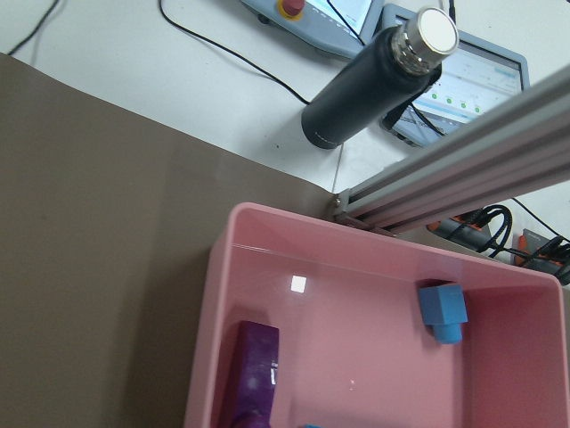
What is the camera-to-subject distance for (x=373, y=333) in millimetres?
414

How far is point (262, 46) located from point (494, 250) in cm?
43.6

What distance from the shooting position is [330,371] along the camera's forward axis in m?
0.388

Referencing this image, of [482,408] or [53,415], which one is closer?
[53,415]

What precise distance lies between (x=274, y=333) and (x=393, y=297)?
0.487 feet

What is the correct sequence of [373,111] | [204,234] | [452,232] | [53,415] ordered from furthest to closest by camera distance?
[452,232] → [373,111] → [204,234] → [53,415]

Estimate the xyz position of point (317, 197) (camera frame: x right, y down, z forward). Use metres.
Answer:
(0.033, -0.019, 0.426)

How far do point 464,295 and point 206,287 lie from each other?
29.6 cm

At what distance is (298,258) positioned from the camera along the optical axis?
40.0 centimetres

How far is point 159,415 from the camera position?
32.6 cm

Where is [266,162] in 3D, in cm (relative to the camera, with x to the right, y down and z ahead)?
(-2.4, -6.9, 53.5)

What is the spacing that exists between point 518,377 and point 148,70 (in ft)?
1.729

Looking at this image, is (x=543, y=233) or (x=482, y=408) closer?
(x=482, y=408)

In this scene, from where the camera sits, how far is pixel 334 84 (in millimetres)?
487

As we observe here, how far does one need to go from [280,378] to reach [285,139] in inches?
12.15

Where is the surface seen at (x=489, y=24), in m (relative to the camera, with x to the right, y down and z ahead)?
(0.374, -0.352, 0.757)

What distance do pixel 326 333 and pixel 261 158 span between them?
0.242m

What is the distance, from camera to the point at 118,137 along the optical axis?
36.7 centimetres

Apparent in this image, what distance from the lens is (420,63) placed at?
398 mm

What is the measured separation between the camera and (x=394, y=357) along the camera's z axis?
1.369 ft

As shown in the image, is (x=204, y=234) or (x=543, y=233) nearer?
(x=204, y=234)

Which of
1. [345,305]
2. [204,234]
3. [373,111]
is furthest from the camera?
[373,111]

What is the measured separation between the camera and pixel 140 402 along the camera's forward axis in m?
0.324
